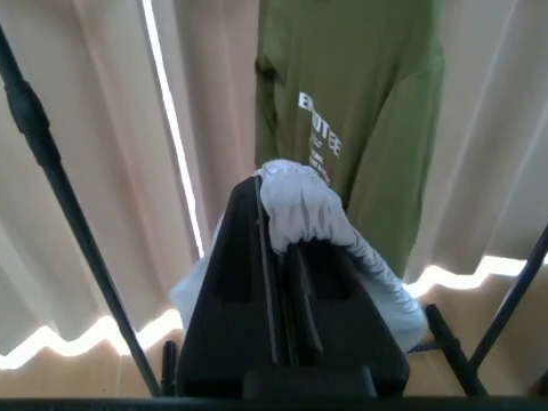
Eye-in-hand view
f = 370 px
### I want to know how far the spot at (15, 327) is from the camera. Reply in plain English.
The spot at (15, 327) sits 889mm from the camera.

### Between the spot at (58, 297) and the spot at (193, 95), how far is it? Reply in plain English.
The real-world distance between the spot at (193, 95) and the spot at (58, 297) is approximately 617mm.

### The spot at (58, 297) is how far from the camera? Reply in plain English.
From the lens, the spot at (58, 297) is about 849mm away.

